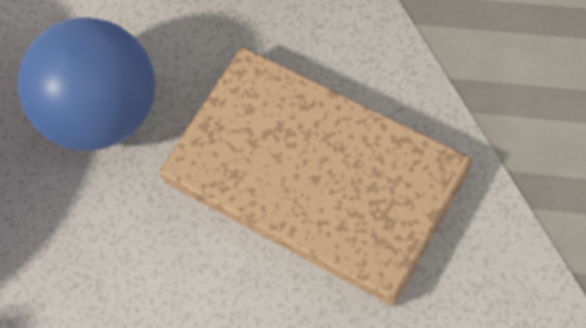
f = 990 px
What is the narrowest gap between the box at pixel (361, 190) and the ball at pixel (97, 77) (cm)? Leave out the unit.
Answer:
1.2
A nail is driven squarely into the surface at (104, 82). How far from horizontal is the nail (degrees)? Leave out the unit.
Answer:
51
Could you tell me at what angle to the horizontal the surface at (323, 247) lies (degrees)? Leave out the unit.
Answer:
1
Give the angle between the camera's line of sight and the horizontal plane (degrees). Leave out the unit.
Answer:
68
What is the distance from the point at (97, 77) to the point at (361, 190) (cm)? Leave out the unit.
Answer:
8.1
